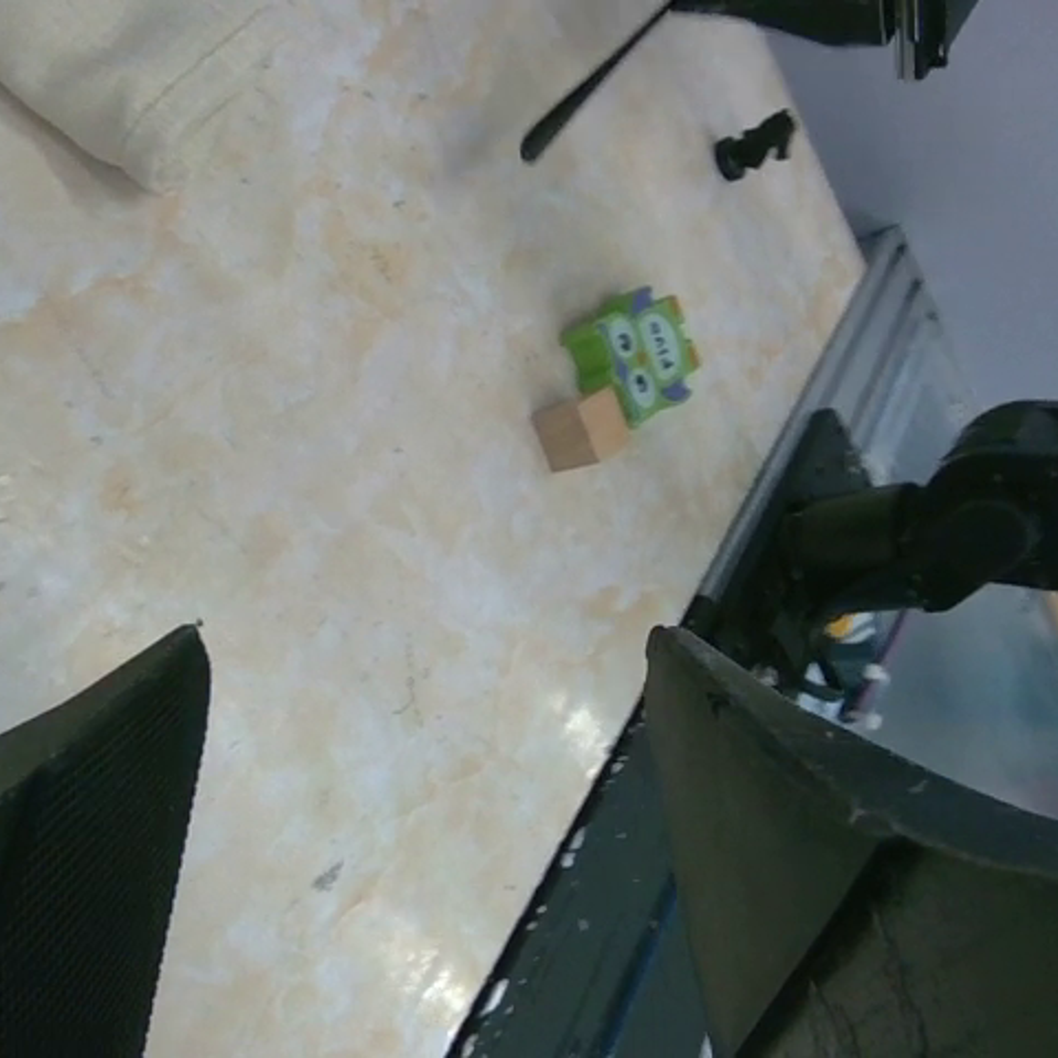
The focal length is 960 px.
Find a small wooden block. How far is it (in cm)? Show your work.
Location: (578, 424)
Endpoints: (542, 444), (624, 417)
Apparent span = √((624 − 542)² + (444 − 417)²) = 86 px
Real span ≈ 3.4 cm
Distance = focal length × real span / apparent span = 960 × 3.4 / 86 = 38.0 cm
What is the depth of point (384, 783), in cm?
31.2
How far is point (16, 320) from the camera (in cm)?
25.2
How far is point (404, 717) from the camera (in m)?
0.322
